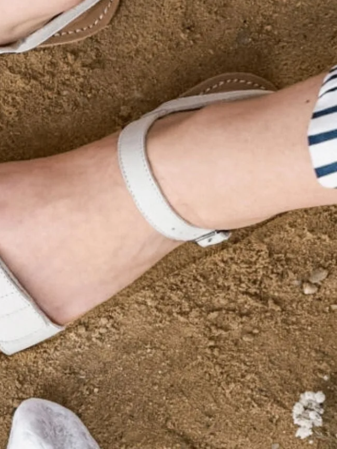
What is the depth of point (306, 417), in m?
1.072
